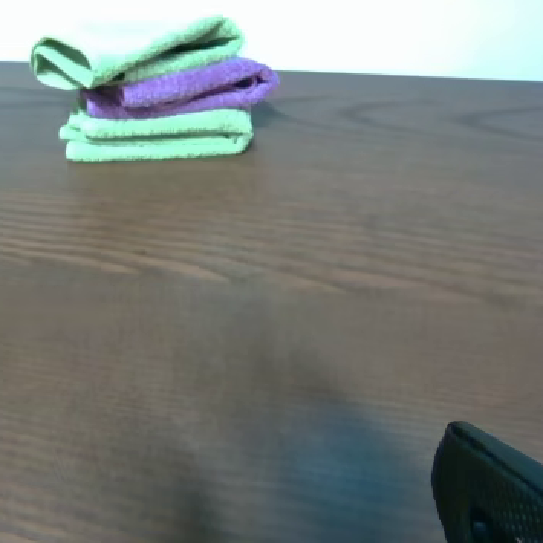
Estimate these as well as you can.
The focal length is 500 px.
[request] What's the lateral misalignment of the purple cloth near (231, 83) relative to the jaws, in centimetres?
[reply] 2.4 centimetres right
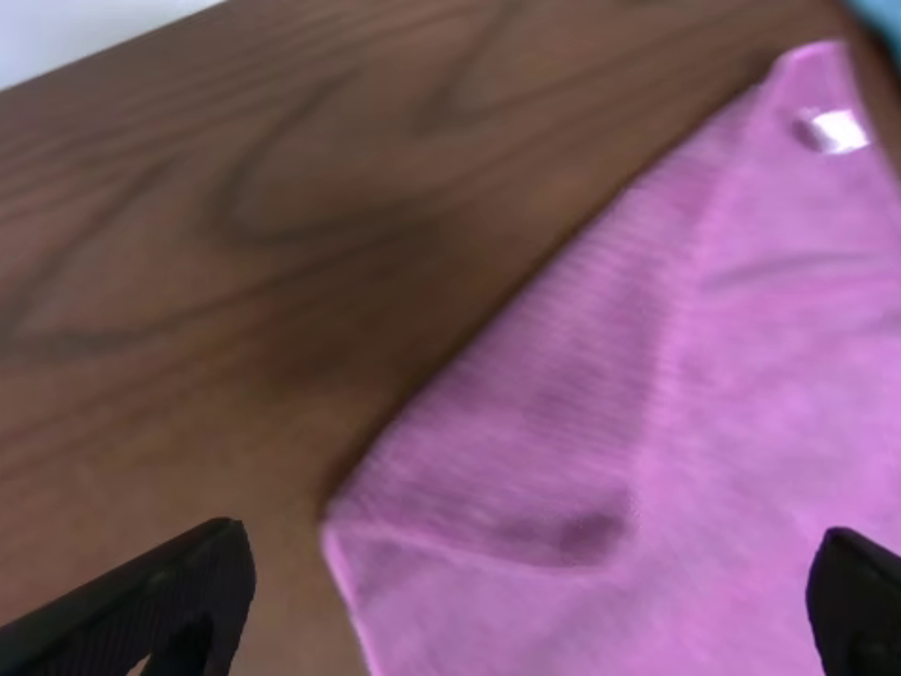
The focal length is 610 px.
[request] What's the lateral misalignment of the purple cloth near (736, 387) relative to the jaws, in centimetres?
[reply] 9.1 centimetres right
